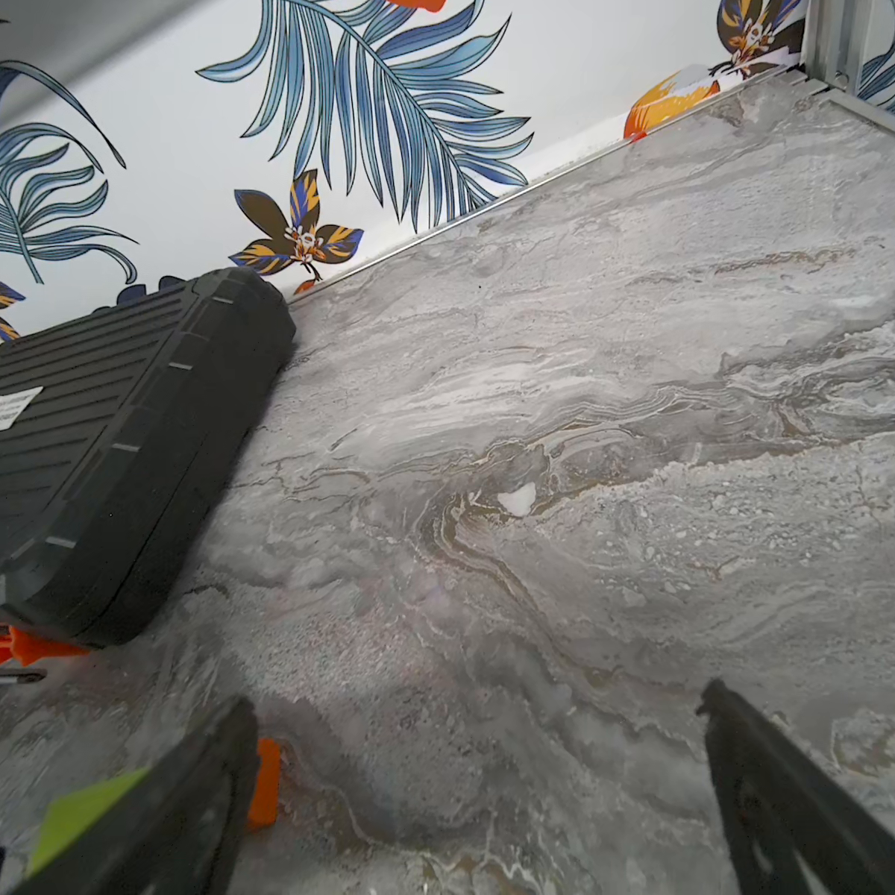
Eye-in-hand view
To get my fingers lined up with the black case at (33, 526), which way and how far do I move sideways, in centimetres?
Should be 25 centimetres to the left.
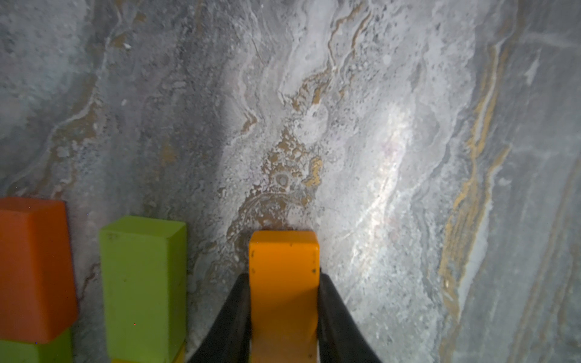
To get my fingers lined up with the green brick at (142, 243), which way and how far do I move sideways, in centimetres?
Should be 6 centimetres to the left.
